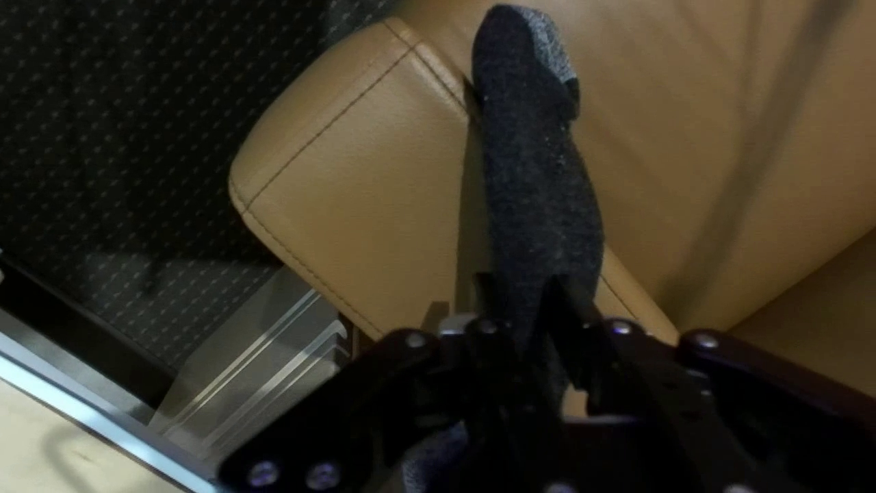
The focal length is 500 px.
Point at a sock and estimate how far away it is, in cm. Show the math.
Pixel: (538, 184)
Endpoints: (488, 212), (595, 199)
Size in pixels = sqrt((595 - 488)^2 + (212 - 199)^2) = 108 px
True size ≈ 4.1 cm
Distance from the camera = focal length * true size / size in pixels = 500 * 4.1 / 108 = 19.0 cm
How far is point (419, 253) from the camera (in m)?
0.228
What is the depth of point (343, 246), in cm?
21.9
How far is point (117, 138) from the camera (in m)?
0.875
